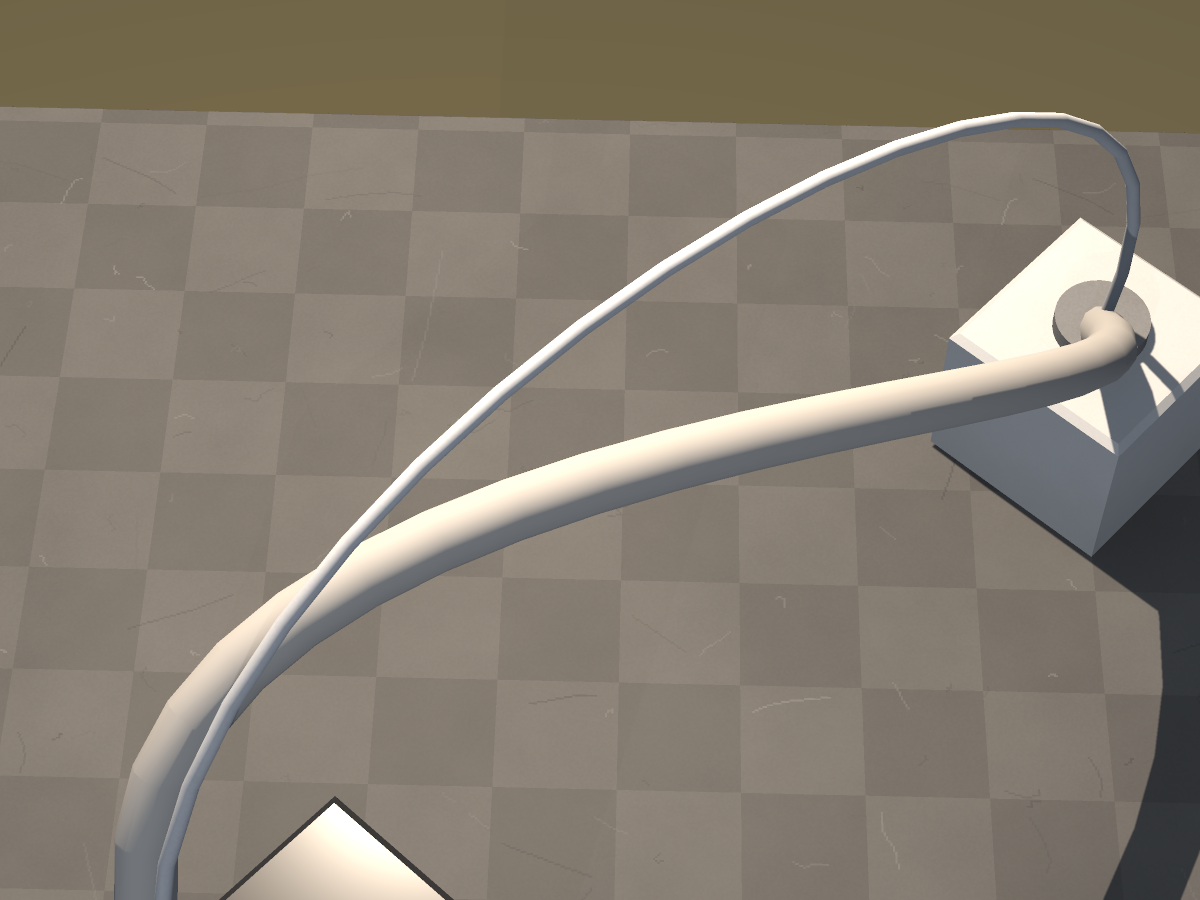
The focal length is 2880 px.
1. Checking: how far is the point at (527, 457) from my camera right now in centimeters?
The point at (527, 457) sits about 81.8 cm away.
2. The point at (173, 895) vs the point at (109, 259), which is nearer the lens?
The point at (173, 895) is nearer the lens.
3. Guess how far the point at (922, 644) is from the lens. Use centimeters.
Its depth is about 78.3 cm.
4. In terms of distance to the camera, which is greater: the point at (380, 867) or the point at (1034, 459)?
The point at (1034, 459) is further away.
